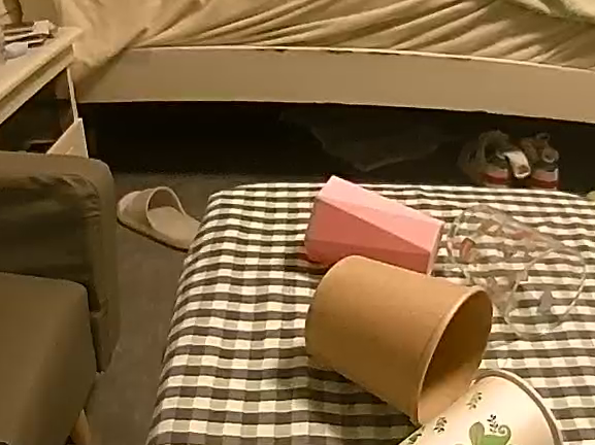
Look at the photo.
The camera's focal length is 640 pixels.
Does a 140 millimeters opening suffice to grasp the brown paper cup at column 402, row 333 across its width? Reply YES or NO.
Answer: YES.
